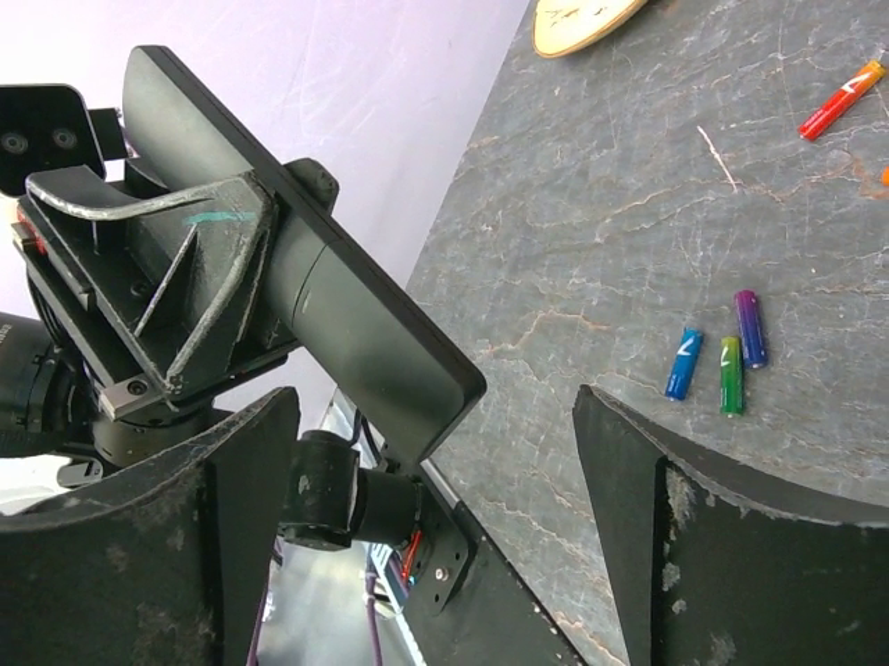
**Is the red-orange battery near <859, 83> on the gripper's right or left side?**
right

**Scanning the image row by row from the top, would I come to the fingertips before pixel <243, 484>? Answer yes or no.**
yes

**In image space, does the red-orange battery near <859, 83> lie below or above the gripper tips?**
above

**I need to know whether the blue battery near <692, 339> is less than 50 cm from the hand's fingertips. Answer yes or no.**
yes

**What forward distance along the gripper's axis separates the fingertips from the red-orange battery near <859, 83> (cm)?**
19.1

